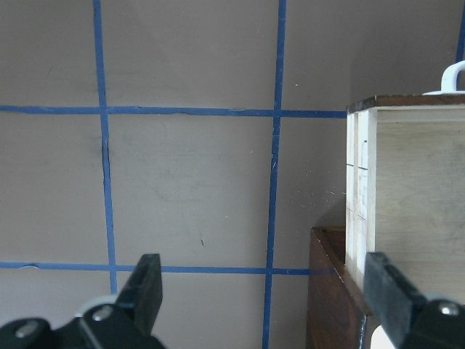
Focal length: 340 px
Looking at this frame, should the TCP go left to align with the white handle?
Nope.
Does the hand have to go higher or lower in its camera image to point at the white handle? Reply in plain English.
That's a move up.
